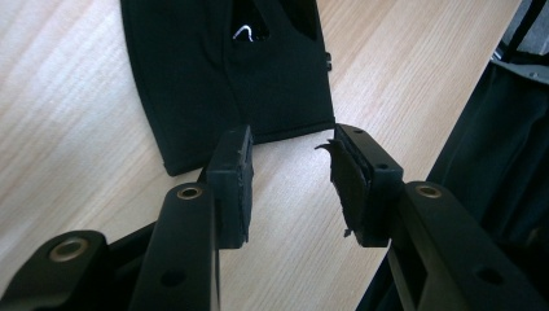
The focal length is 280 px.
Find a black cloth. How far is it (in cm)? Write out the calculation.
Pixel: (218, 82)
Edges: (139, 89), (325, 55)
Size in the image = sqrt((325 - 139)^2 + (89 - 55)^2) = 189 px
Actual size: about 9.7 cm
Distance = focal length * actual size / size in the image = 280 * 9.7 / 189 = 14.4 cm
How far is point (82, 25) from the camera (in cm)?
13.5
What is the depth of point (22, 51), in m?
0.128
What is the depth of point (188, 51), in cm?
13.7
